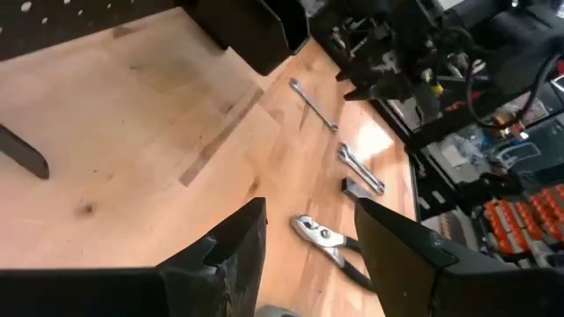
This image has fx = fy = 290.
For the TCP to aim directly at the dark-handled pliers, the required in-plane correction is 3.6 cm right and 12.6 cm down.
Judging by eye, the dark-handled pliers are 30.4 cm from the camera.
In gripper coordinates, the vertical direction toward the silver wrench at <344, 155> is down.
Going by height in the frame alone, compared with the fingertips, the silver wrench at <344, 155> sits higher.
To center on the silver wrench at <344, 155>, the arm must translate right.
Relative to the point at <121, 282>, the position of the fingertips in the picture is higher.
